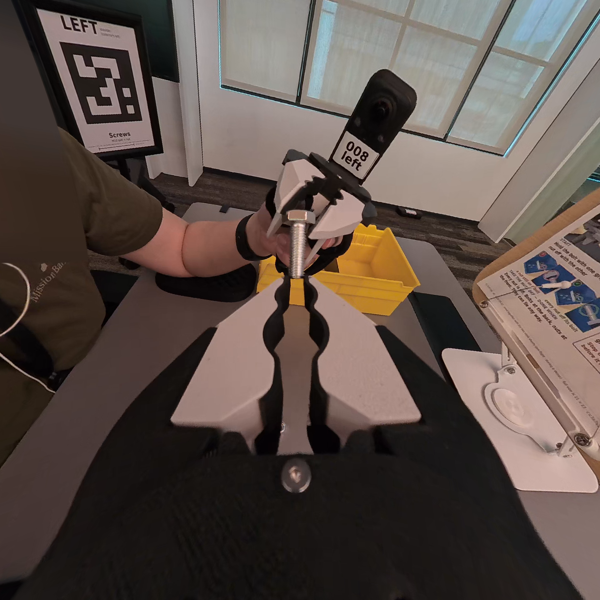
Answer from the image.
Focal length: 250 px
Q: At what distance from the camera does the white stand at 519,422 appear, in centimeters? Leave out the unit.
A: 40.1
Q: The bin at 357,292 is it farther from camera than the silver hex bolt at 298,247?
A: Yes
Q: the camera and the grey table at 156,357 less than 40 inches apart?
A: Yes
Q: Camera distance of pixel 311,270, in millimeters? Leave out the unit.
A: 265
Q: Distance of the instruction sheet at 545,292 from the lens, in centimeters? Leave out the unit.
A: 33.9
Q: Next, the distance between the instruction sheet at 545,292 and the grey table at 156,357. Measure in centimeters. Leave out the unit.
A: 55.5
